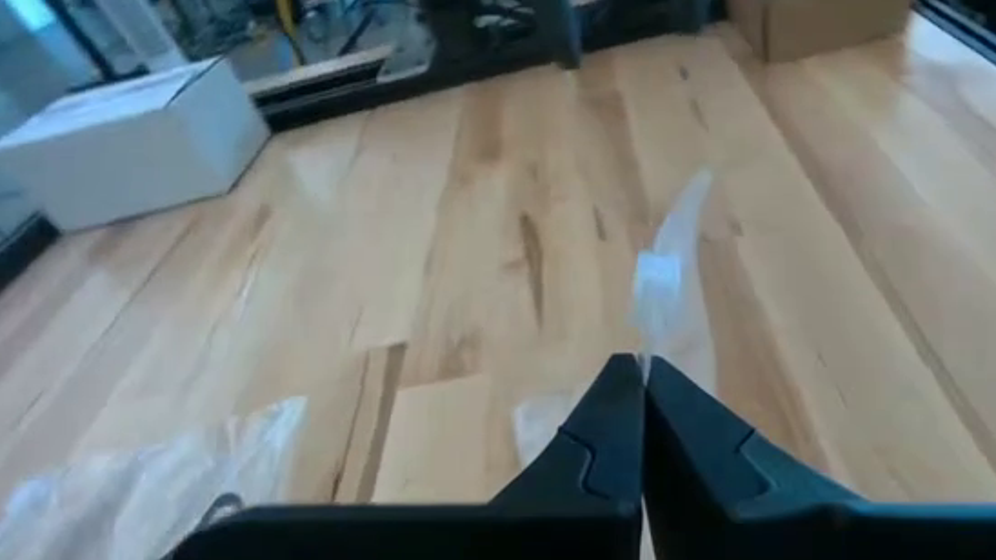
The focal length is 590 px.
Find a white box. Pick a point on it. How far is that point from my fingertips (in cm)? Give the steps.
Where the fingertips would meet: pixel (639, 384), depth ≈ 11.0 cm
White box: pixel (140, 146), depth ≈ 44.8 cm
Ahead = object depth - fingertip depth = 44.8 - 11.0 = 33.8 cm
Right of the fingertips ≈ -35.1 cm
Down from the fingertips ≈ -12.3 cm
Distance = √(ahead² + right² + down²) = √(33.8² + (-35.1)² + (-12.3)²) = 50.3 cm
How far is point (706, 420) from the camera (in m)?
0.077
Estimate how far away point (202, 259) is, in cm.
41.1
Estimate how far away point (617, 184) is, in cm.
36.1
